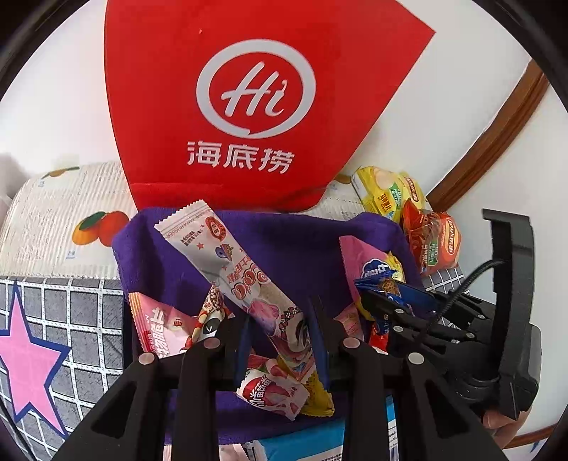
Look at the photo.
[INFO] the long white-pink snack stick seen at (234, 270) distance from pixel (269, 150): 12.0 centimeters
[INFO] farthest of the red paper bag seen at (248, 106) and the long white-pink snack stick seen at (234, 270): the red paper bag
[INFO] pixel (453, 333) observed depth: 10.6 centimeters
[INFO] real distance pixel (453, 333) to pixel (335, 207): 25.0 centimeters
